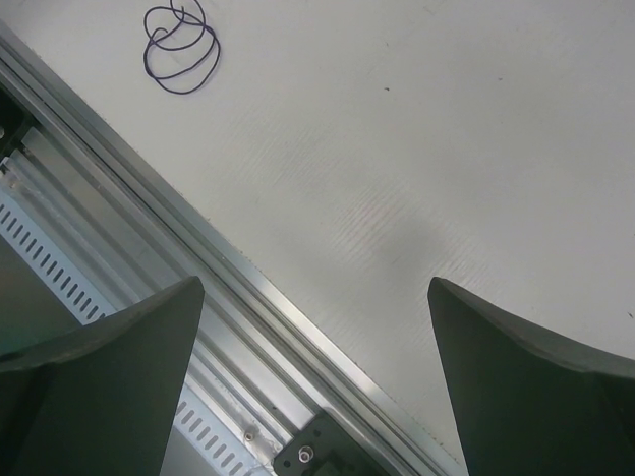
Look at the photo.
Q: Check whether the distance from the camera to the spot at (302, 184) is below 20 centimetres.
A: no
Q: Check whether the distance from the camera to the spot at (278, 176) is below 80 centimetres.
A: yes
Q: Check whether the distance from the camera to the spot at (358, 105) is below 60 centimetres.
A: yes
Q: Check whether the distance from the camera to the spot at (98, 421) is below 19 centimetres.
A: yes
